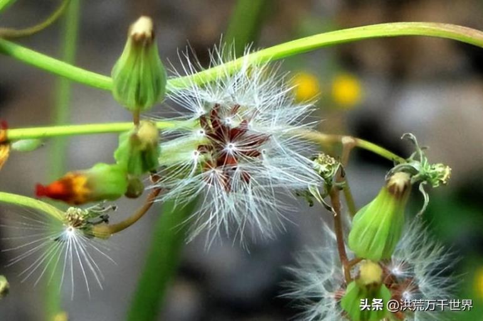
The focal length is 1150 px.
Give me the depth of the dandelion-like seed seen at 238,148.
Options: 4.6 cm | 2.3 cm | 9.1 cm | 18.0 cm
9.1 cm
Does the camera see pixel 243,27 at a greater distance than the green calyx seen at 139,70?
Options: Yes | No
Yes
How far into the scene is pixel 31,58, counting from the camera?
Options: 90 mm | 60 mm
90 mm
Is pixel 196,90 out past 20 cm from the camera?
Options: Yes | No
No
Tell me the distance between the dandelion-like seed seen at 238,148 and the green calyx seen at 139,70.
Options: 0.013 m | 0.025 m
0.013 m
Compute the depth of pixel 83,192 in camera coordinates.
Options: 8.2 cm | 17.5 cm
8.2 cm
